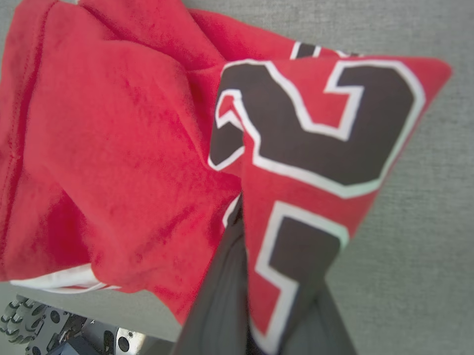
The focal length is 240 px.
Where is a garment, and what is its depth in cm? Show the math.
Position in the image: (130, 118)
Opposite edges: (168, 306), (231, 19)
Span in pixels = sqrt((231 - 168)^2 + (306 - 19)^2) = 294 px
Actual span: about 16.4 cm
Depth = focal length * actual span / span in pixels = 240 * 16.4 / 294 = 13.4 cm
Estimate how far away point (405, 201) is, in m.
0.120
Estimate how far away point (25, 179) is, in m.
0.156
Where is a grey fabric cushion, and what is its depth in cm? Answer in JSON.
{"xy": [453, 279], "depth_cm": 12.0}
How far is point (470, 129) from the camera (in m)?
0.112
